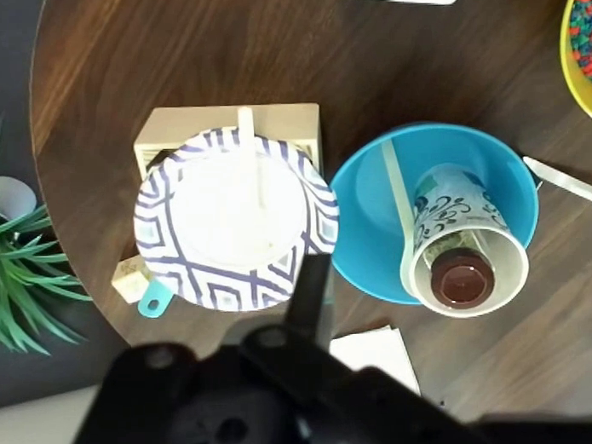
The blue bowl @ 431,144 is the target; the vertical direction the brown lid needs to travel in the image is up.
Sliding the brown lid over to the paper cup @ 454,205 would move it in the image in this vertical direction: up.
